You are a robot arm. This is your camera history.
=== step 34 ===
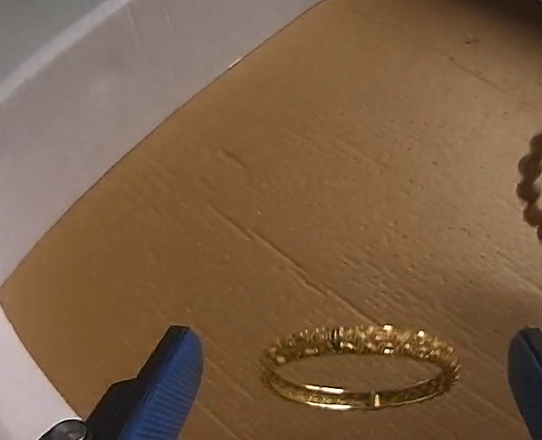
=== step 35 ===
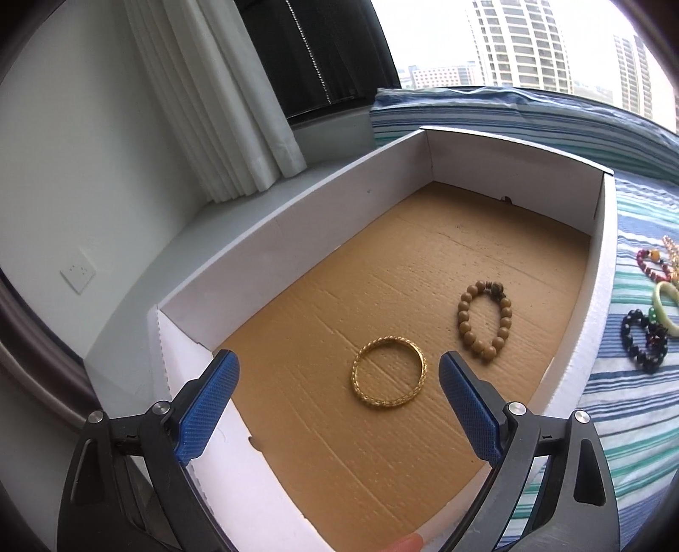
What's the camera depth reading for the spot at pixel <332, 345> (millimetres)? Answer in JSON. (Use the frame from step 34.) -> {"result_mm": 225}
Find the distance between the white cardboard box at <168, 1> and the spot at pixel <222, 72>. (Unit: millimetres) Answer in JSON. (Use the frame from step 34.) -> {"result_mm": 77}
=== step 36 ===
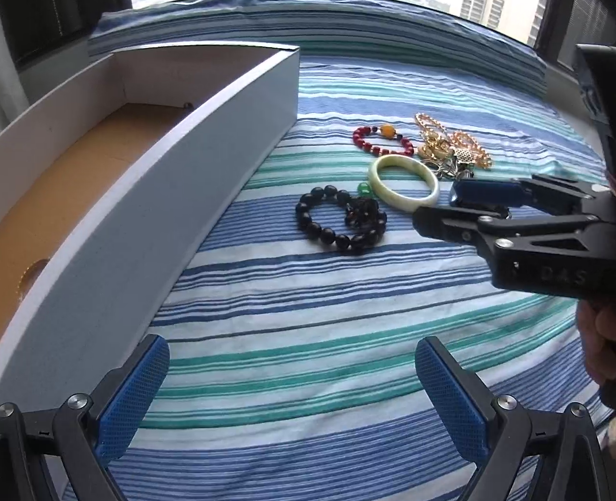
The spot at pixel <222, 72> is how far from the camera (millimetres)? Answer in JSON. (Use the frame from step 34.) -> {"result_mm": 324}
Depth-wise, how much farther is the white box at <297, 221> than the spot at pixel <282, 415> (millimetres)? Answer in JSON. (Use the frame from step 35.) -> {"result_mm": 89}
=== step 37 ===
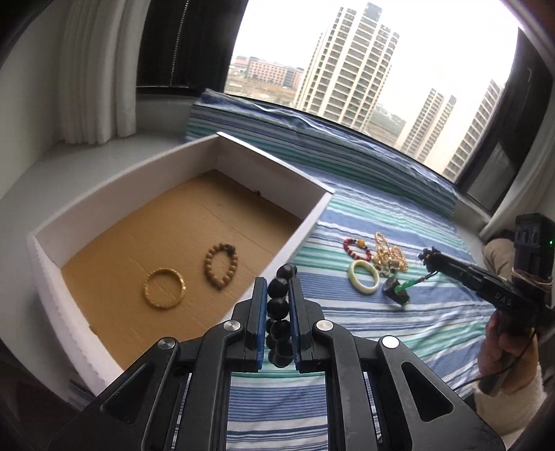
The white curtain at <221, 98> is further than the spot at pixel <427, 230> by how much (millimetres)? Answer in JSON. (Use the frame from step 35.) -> {"result_mm": 150}
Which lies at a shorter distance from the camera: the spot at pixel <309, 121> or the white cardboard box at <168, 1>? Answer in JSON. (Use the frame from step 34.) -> {"result": "white cardboard box at <168, 1>"}
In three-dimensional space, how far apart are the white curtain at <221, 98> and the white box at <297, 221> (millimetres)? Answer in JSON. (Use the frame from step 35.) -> {"result_mm": 486}
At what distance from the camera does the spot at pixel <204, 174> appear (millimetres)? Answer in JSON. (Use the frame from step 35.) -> {"result_mm": 685}
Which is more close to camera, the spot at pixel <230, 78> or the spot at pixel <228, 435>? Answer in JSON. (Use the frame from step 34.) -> {"result": "spot at pixel <228, 435>"}
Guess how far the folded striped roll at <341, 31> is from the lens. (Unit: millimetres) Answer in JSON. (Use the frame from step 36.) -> {"result_mm": 503}
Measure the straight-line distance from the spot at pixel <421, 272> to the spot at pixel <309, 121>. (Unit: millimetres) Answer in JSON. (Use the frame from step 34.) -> {"result_mm": 118}
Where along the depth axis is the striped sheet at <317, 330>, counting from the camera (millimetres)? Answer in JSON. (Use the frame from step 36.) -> {"result_mm": 204}
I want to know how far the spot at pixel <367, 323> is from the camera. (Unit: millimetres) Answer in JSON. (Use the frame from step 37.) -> {"result_mm": 346}
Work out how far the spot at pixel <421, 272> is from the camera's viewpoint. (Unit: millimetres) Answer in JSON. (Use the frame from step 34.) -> {"result_mm": 236}
